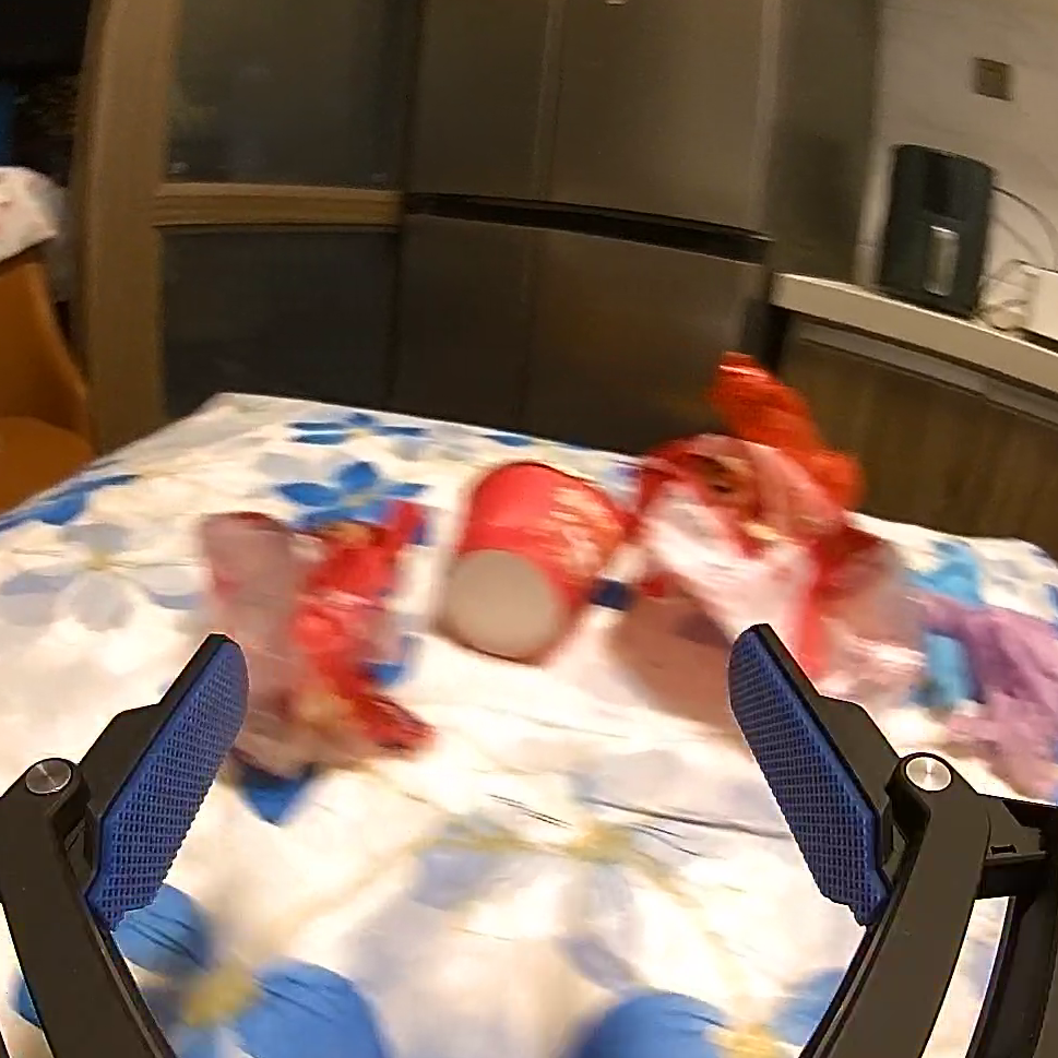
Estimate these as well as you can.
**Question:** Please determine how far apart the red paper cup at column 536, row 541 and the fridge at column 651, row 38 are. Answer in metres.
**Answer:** 0.862 metres or so.

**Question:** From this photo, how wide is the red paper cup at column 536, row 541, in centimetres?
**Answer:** Maybe 5.7 centimetres.

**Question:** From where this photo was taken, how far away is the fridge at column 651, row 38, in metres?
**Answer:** 0.797 metres, roughly.

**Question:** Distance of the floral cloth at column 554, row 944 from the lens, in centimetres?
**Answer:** Estimated at 14.5 centimetres.

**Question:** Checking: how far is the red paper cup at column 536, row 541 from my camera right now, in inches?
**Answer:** Roughly 10.4 inches from the viewpoint.

